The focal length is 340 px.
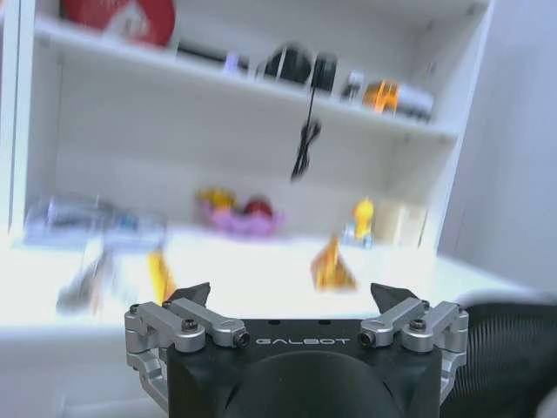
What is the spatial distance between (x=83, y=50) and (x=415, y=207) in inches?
34.13

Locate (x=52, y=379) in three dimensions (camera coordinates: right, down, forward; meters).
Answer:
(-0.218, 0.165, 0.333)

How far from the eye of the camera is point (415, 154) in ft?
3.423

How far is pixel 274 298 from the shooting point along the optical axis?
19.42 inches

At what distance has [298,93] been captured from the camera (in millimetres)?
709

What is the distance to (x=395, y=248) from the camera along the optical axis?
960 millimetres

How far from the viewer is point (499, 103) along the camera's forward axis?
1.247 metres

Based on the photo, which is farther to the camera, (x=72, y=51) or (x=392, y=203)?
(x=392, y=203)

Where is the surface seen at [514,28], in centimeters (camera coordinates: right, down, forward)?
(87.2, -66.7, 122.3)

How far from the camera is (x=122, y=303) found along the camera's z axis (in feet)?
1.285

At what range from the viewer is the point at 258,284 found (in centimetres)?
53.9

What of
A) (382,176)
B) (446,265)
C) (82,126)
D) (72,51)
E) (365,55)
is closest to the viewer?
(72,51)

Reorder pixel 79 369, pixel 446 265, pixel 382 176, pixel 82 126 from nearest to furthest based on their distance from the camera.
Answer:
pixel 79 369 → pixel 82 126 → pixel 446 265 → pixel 382 176

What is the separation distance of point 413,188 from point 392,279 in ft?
1.522

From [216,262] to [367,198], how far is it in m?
0.673

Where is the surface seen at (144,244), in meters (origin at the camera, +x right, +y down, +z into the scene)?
(-0.230, 0.057, 0.605)

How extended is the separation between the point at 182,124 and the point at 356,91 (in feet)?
1.468

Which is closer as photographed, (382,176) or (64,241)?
(64,241)

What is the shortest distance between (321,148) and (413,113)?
270 millimetres

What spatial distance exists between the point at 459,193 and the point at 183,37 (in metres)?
1.137

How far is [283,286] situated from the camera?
1.780 feet

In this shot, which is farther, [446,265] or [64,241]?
[446,265]

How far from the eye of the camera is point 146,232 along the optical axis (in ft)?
2.166
